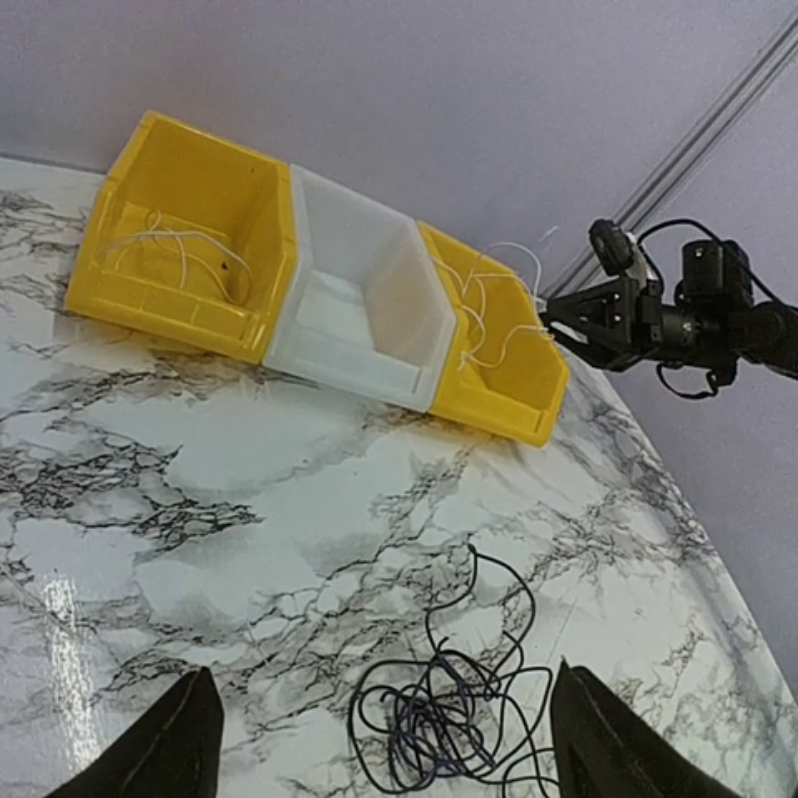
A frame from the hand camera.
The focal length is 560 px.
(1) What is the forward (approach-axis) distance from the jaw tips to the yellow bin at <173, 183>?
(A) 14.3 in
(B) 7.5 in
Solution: A
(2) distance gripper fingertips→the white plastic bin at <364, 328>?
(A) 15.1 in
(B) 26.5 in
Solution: A
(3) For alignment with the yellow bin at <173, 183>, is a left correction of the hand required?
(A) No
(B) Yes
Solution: B
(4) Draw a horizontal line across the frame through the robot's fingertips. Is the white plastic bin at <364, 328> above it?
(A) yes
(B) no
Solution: A
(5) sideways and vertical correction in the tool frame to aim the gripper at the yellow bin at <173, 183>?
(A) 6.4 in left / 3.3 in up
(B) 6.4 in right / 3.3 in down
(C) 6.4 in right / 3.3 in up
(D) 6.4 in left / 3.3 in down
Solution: A
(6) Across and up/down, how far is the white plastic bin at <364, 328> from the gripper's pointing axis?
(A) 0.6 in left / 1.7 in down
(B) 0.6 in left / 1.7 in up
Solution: A
